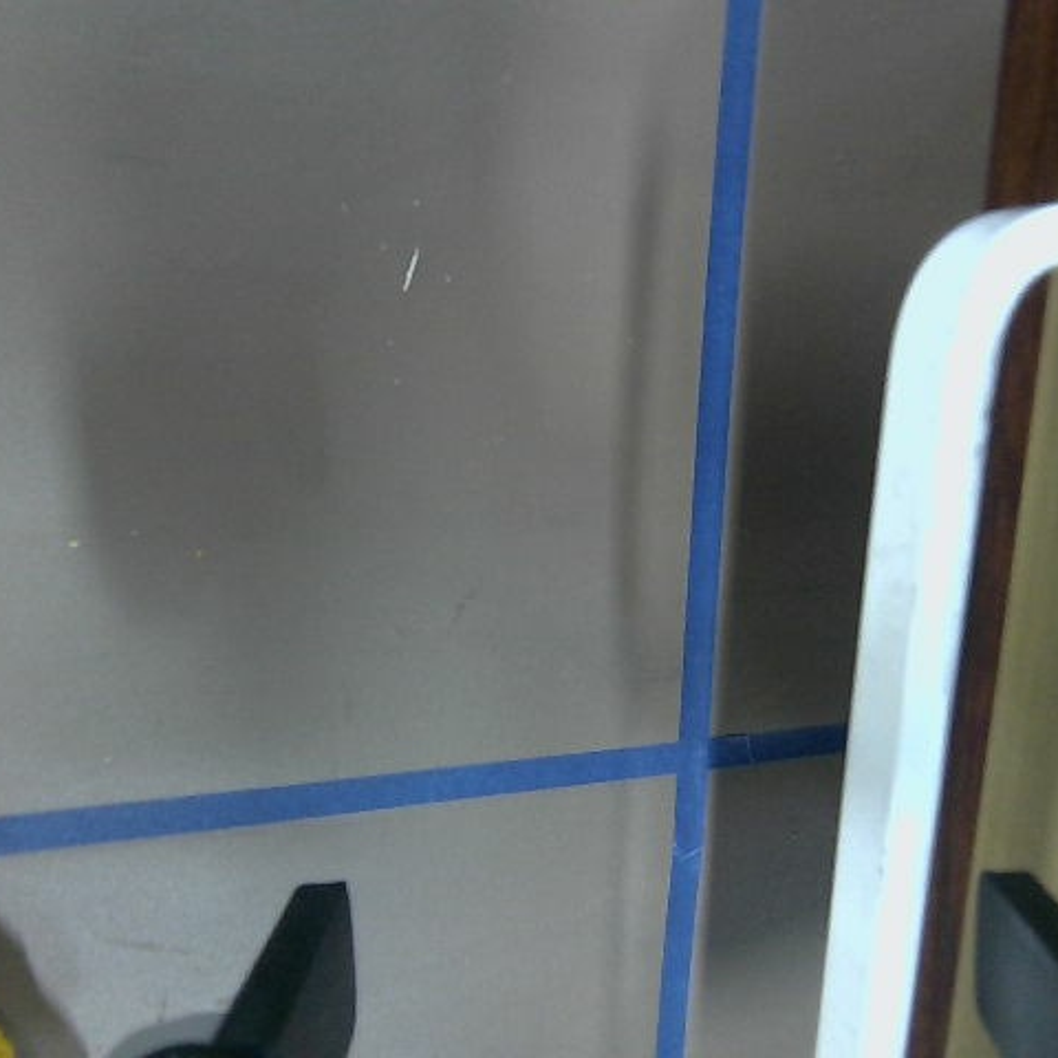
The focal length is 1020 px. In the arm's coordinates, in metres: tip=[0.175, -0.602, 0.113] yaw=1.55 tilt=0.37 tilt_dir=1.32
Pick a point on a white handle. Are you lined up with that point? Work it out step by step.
White handle: pixel (975, 276)
Where the gripper would land: (463, 668)
Gap right in the image ~ 0.029 m
Gap up in the image ~ 0.094 m
Image right, in the arm's axes = (cos(yaw), sin(yaw)) = (cos(1.55), sin(1.55)) = (0.021, 1.000)
Image up, in the arm's axes = (-sin(yaw), cos(yaw)) = (-1.000, 0.021)
Move = gap right * image right + gap up * image up = 0.029 * (0.021, 1.000) + 0.094 * (-1.000, 0.021) = (-0.093, 0.031) m
New position = tip + move = (0.175, -0.602) + (-0.093, 0.031) = (0.082, -0.571) m
Distance to move = sqrt((-0.093)**2 + 0.031**2) = 0.098 m
Lined up (within 0.02 m)? 0.098 >= 0.02, so no
